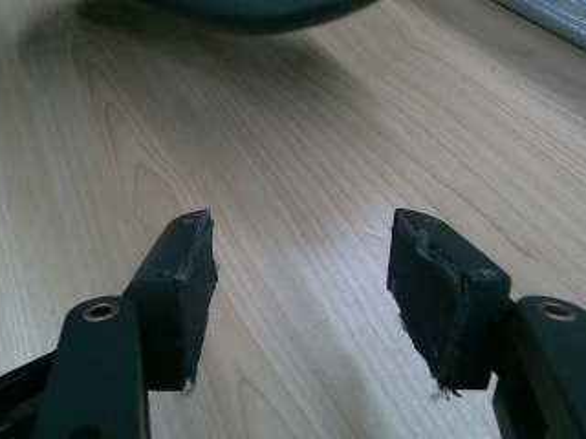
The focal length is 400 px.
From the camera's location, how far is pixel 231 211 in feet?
0.637

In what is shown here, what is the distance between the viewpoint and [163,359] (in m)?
0.075

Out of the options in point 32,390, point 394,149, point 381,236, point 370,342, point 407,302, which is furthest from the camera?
point 394,149

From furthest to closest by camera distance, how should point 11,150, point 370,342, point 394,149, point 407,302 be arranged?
point 11,150 > point 394,149 > point 370,342 > point 407,302

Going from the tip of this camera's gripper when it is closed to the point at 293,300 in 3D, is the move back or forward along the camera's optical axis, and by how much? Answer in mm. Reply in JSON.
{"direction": "forward", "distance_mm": 56}

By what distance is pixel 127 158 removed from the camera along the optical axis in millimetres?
217

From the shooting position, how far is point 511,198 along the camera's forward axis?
0.186 meters

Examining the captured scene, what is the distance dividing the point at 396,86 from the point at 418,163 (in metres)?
0.056

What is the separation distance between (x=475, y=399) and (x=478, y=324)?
0.088m

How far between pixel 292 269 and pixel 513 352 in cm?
11.2

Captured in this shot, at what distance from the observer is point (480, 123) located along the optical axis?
0.688ft

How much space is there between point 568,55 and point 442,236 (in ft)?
0.681

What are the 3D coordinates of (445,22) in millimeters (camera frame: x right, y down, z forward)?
(95, -123, 253)

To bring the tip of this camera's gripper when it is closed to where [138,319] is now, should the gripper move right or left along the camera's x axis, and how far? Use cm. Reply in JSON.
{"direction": "left", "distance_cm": 3.1}

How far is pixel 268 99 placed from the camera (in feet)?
0.759

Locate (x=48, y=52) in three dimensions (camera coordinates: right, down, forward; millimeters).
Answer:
(-176, -121, 275)

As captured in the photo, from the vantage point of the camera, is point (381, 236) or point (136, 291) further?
point (381, 236)

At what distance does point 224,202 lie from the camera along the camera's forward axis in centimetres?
19.8

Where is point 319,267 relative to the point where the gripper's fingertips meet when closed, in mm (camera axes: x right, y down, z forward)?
(9, 13, 63)

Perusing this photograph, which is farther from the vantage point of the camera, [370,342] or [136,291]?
[370,342]

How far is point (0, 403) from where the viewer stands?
0.060m

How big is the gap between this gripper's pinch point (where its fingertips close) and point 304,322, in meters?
0.062

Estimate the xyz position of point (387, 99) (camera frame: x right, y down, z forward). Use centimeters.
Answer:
(5.2, -6.6, 22.4)

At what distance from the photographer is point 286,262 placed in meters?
0.178

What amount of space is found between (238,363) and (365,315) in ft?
0.179
